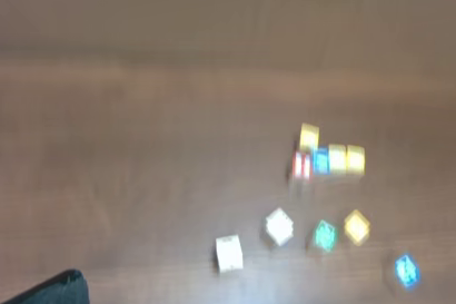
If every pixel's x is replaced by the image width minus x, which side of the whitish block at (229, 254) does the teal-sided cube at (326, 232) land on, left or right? left
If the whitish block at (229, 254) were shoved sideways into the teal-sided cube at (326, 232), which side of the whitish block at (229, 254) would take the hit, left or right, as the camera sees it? right
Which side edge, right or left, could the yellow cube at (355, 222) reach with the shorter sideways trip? right
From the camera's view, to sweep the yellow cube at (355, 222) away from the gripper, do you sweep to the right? yes
